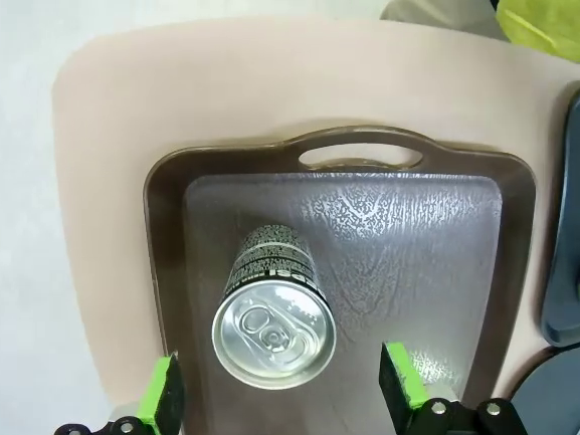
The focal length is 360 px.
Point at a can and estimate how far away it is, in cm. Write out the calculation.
Pixel: (272, 327)
Opposite edges: (212, 330), (320, 291)
Size in pixels = sqrt((320 - 212)^2 + (330 - 291)^2) = 115 px
Real size ≈ 4.7 cm
Depth = focal length * real size / size in pixels = 360 * 4.7 / 115 = 14.7 cm
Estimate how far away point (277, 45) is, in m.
0.221
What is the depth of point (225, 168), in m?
0.236
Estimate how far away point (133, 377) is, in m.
0.296
